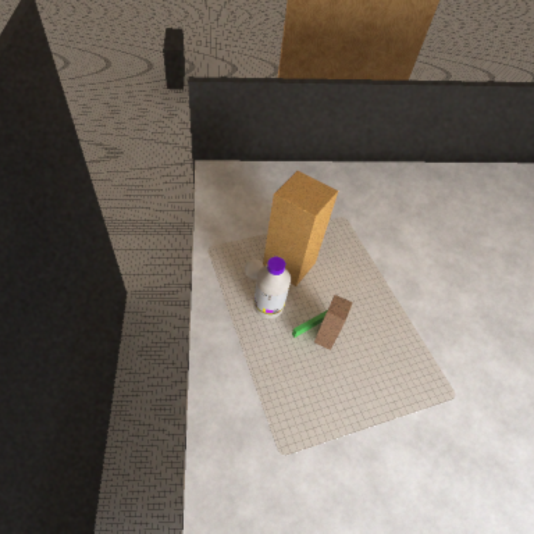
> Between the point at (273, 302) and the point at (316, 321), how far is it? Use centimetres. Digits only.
9
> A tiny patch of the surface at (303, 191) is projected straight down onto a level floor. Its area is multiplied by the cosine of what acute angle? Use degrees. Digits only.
0
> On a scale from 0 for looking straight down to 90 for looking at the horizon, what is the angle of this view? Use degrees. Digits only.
36
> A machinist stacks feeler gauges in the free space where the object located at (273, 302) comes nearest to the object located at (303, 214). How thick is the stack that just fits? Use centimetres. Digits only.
4
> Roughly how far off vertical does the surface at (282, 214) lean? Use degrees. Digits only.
0
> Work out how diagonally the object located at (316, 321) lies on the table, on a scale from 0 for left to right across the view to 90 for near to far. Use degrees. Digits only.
34
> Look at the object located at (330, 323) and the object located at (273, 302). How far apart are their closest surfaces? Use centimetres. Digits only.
8
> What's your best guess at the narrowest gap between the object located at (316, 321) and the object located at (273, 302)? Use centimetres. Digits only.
4
